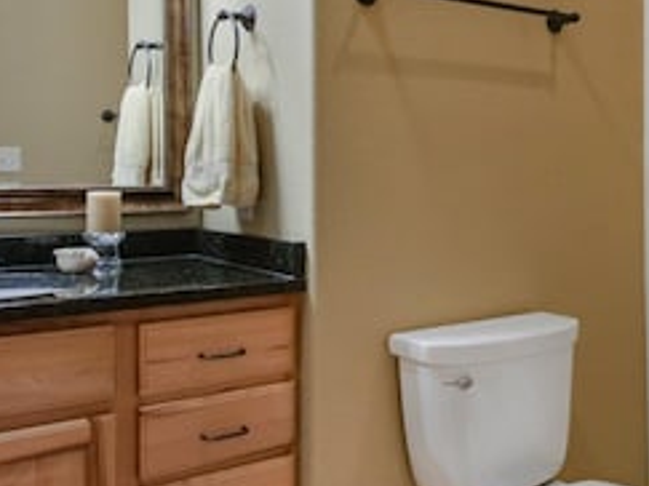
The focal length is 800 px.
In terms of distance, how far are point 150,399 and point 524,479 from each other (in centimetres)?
82

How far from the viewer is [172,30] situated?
208 centimetres

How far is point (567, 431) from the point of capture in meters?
1.90

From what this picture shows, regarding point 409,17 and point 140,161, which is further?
point 140,161

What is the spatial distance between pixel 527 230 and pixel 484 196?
0.17 m

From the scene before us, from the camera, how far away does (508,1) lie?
188 centimetres

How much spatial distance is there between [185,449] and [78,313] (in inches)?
13.7

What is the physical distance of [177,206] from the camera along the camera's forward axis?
2126 mm

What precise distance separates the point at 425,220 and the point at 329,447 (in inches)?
20.9

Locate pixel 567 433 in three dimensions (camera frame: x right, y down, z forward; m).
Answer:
(0.58, 0.45, 1.91)

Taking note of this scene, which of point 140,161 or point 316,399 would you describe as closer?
point 316,399

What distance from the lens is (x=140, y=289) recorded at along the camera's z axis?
1.60 m

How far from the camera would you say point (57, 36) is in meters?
2.00

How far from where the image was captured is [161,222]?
2.13 meters

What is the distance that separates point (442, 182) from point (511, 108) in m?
0.28

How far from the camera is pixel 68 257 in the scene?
1828 mm

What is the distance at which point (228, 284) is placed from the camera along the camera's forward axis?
166 cm

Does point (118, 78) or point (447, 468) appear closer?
point (447, 468)

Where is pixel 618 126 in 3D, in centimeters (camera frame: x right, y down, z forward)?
(80, -32, 212)

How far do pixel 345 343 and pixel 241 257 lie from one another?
0.35 metres

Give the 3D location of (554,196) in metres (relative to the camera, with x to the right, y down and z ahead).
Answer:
(0.59, -0.12, 2.01)
